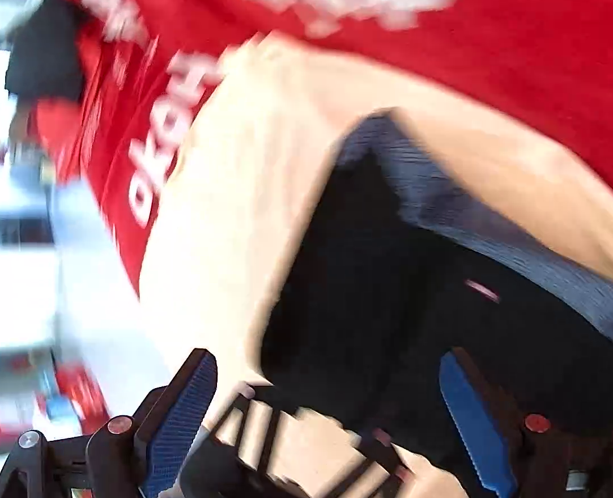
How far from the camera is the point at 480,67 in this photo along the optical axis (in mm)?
167

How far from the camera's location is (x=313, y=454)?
0.292 m

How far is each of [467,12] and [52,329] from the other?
12.351 ft

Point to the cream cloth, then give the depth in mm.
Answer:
[246,193], 355 mm

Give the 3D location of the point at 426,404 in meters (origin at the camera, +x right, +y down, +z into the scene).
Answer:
(0.085, 0.111, 0.222)

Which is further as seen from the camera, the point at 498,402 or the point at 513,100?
the point at 513,100

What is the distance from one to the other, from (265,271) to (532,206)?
24.0 cm

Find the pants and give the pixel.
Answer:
[382, 284]

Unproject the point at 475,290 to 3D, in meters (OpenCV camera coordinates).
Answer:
(0.111, 0.027, 0.211)

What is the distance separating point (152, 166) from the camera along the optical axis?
496mm

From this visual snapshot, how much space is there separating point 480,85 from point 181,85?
45.1cm

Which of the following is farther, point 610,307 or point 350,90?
point 350,90

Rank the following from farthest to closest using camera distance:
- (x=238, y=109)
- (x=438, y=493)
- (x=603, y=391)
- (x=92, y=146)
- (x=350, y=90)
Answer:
1. (x=92, y=146)
2. (x=238, y=109)
3. (x=350, y=90)
4. (x=438, y=493)
5. (x=603, y=391)

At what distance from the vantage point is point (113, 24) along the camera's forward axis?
2.391ft

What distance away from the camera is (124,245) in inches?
21.86

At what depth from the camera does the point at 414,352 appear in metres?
0.228

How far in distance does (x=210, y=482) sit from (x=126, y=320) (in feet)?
5.765

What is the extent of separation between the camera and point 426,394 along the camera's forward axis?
0.728 feet

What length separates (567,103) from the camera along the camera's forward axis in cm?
13.8
